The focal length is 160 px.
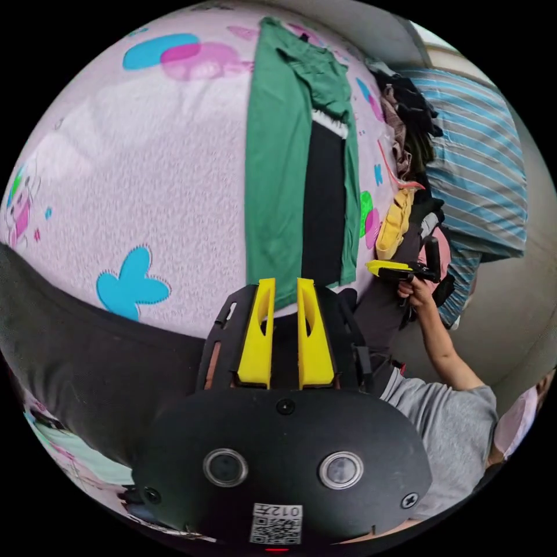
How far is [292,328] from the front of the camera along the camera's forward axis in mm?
304
